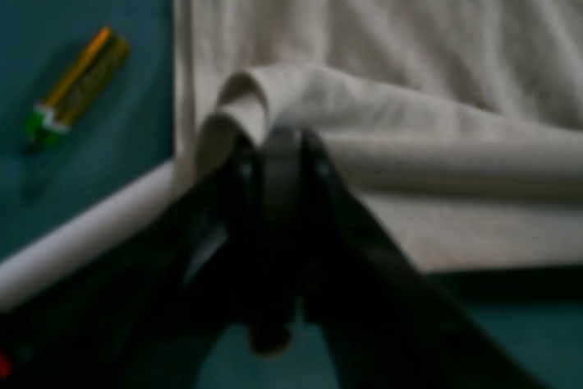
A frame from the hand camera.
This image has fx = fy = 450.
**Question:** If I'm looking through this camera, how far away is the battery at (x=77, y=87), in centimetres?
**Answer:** Around 16.7 cm.

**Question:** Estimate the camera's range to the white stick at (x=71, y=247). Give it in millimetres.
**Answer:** The white stick at (x=71, y=247) sits about 163 mm away.

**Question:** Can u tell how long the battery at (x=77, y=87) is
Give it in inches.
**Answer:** It measures roughly 2.1 in.

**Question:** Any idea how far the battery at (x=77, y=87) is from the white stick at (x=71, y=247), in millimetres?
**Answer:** It comes to 59 mm.

